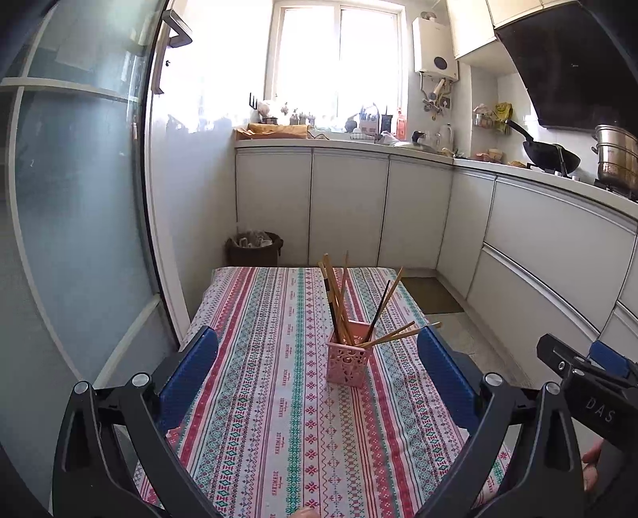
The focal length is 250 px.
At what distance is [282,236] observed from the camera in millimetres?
1332

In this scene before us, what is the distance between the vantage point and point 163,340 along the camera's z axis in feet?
1.330

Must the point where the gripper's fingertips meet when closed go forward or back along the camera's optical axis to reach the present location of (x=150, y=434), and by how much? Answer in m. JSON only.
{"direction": "back", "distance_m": 0.089}

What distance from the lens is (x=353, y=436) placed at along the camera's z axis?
0.308 meters

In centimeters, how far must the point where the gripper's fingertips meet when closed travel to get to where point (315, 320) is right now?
47.3

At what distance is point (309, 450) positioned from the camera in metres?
0.283

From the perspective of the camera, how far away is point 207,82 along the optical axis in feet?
2.186

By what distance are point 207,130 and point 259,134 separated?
374mm

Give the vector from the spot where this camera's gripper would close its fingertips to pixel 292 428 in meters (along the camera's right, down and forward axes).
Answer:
(-0.042, 0.227, 0.188)

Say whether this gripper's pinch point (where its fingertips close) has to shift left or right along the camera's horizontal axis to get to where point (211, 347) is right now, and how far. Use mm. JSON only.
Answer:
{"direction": "left", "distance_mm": 50}

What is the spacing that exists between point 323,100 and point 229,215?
1.207m

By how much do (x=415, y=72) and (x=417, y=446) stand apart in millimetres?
2125

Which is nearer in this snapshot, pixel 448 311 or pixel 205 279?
pixel 205 279

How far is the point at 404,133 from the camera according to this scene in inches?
62.37

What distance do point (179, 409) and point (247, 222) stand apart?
1.299m

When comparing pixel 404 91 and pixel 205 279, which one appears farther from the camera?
pixel 404 91

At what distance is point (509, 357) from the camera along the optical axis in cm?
72.7

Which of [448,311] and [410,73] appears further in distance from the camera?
[410,73]

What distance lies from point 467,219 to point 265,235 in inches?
41.69

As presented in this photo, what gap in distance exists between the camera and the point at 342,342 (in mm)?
416

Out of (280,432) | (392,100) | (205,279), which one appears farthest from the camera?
(392,100)

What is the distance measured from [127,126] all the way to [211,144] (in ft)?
2.161

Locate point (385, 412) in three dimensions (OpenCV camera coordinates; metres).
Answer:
(0.113, 0.257, 0.351)

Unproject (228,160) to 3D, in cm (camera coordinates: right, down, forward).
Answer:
(-43.5, -48.5, 106.1)

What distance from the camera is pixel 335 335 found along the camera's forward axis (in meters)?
0.413

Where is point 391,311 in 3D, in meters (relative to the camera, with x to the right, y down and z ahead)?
(0.195, 0.135, 0.636)

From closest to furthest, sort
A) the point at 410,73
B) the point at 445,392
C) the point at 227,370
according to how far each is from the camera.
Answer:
1. the point at 445,392
2. the point at 227,370
3. the point at 410,73
